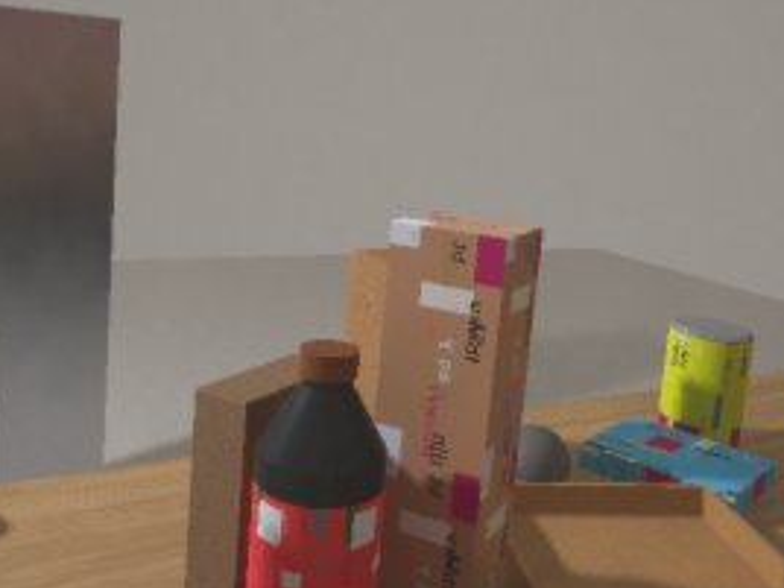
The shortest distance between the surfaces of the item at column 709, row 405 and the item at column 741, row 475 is 11 mm.
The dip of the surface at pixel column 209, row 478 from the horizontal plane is 90°.
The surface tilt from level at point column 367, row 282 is 90°.
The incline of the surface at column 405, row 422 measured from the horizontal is 90°.
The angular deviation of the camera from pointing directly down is 77°.
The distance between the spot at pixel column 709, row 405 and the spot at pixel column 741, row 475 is 94 mm.
